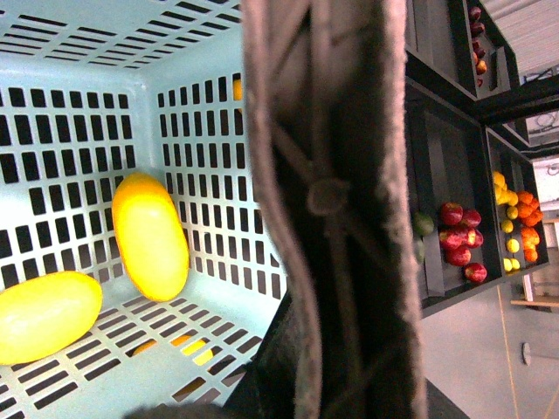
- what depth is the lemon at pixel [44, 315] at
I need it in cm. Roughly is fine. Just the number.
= 24
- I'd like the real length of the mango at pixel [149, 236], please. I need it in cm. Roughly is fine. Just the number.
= 11
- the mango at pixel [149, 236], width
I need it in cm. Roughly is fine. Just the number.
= 5
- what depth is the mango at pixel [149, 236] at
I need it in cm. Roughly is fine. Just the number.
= 28
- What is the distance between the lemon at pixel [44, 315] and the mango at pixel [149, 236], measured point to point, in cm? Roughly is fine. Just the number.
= 9
